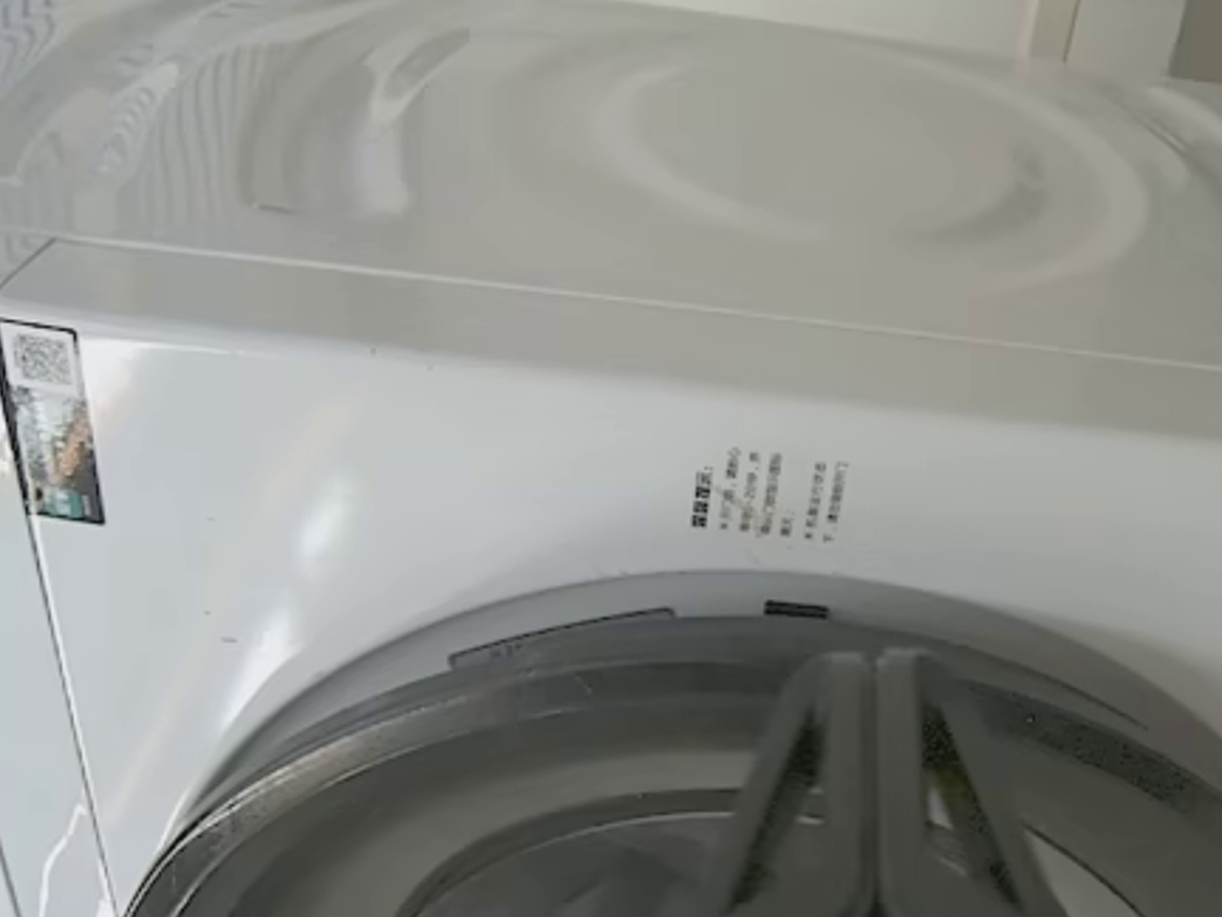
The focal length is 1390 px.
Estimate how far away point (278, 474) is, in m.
0.427
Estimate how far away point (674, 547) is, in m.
0.441
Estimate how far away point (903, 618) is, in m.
0.433
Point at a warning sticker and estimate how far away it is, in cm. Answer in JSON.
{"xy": [762, 491], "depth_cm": 42.9}
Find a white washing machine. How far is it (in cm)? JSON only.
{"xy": [346, 363], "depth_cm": 40.9}
